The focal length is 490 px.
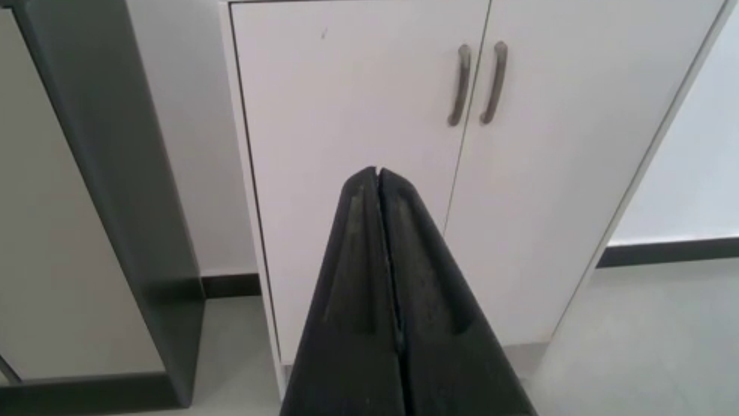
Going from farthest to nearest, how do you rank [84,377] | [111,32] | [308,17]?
[84,377], [111,32], [308,17]

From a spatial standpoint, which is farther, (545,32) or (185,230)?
(185,230)

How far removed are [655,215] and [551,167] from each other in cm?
69.9

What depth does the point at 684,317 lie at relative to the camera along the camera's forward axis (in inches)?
45.11

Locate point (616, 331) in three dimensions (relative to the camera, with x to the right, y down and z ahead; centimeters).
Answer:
(54.0, 27.0, 110.7)

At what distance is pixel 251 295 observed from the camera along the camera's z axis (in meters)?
1.105

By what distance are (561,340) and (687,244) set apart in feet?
1.477

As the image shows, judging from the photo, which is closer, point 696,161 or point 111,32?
point 111,32

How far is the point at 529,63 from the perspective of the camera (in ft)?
1.745

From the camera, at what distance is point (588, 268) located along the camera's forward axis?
0.785 meters

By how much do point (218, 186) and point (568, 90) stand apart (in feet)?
2.047

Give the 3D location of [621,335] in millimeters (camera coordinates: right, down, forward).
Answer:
(546, 278, 1099)

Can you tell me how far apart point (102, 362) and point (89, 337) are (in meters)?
0.074

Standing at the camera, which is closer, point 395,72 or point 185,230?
point 395,72

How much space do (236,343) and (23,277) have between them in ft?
1.543

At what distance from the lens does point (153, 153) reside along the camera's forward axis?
78.1cm

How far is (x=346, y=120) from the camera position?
542mm

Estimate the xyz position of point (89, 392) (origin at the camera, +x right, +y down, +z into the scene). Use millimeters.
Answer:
(-517, 341, 869)

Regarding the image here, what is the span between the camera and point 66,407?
2.859ft

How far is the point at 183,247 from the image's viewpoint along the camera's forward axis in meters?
0.935

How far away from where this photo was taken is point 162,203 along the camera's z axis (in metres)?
0.816

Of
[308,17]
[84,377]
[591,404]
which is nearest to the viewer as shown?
[308,17]

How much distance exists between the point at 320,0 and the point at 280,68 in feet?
0.255
